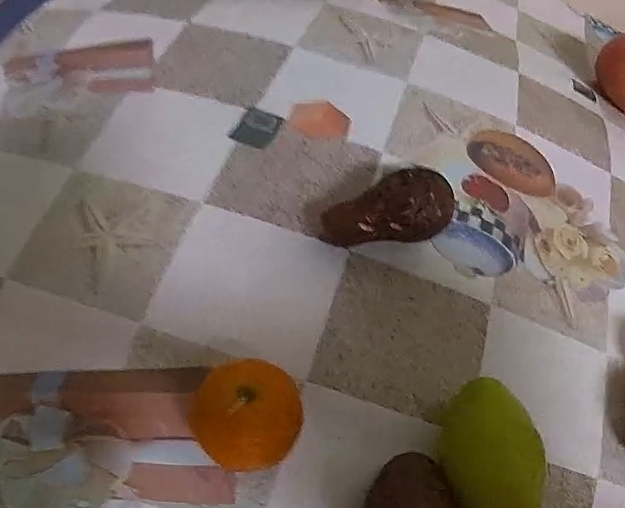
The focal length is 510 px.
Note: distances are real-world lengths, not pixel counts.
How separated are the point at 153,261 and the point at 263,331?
2.12 inches

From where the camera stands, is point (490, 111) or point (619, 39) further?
point (619, 39)

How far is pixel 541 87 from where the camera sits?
306 mm

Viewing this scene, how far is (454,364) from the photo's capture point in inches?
7.65

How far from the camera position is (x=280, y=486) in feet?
0.522

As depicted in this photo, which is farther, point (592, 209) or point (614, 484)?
point (592, 209)

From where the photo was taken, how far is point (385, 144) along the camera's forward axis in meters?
0.250

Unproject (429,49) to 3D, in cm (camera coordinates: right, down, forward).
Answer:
(7.1, -13.4, 30.2)

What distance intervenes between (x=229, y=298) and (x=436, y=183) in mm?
95

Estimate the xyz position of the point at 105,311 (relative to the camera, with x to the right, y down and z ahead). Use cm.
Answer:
(-7.9, 1.9, 18.4)

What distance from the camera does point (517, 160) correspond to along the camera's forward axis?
26.2cm

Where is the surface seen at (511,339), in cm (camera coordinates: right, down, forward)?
(8.6, 3.4, 20.5)

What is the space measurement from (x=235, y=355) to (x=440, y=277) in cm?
9.4

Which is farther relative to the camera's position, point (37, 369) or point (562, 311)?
point (562, 311)

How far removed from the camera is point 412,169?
209mm

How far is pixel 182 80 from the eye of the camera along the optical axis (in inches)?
10.06

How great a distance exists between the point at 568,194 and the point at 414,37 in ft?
0.455

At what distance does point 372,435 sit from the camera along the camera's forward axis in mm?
174

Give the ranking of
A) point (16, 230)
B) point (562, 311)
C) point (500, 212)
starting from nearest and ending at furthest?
point (16, 230) → point (562, 311) → point (500, 212)

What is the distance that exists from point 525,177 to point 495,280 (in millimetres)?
74

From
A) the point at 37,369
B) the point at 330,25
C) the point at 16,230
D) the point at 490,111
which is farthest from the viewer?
the point at 330,25

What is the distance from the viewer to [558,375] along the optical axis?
0.200 m

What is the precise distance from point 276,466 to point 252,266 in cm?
7.9
